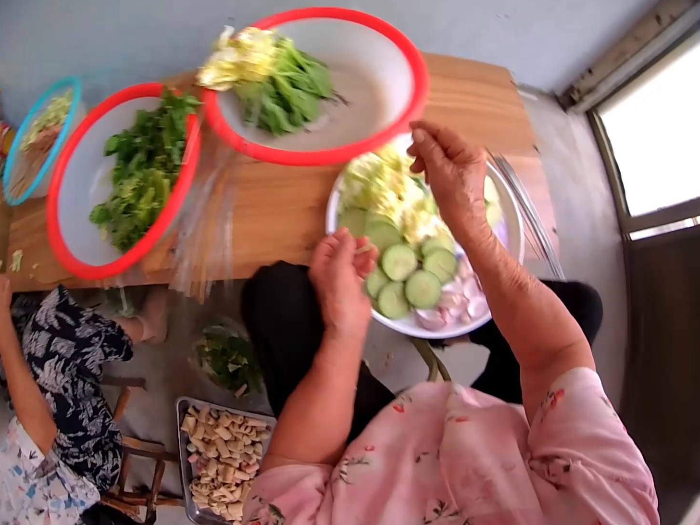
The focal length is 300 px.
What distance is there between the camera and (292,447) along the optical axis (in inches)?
11.44

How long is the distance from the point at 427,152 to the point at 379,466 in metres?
0.324

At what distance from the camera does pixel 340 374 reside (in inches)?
12.55

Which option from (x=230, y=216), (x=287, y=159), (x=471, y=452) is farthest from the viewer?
(x=230, y=216)

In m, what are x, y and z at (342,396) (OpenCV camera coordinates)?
(-0.009, 0.155, 0.317)

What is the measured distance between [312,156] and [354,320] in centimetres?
22.9

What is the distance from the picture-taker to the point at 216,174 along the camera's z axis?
19.50 inches

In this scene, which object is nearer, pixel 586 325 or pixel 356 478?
pixel 356 478

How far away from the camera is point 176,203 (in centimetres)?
37.6

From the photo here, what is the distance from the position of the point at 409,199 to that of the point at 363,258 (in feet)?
0.546

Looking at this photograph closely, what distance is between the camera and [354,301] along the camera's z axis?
0.331 meters

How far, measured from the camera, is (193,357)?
2.378ft

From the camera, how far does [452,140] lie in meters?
0.258

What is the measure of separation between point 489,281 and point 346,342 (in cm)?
17.2

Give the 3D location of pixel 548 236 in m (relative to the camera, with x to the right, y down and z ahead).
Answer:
(0.415, -0.056, 0.517)

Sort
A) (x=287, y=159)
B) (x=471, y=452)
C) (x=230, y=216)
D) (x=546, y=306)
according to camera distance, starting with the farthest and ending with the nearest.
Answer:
(x=230, y=216) → (x=287, y=159) → (x=546, y=306) → (x=471, y=452)

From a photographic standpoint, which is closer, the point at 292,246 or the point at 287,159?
the point at 287,159

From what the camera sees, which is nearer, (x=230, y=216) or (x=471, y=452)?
(x=471, y=452)

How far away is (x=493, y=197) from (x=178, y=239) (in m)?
0.590

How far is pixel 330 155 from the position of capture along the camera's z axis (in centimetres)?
39.5

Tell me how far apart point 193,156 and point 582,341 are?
574 millimetres

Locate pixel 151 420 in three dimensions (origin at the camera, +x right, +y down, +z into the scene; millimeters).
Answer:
(-672, 530, 724)

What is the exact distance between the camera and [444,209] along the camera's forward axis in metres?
0.282
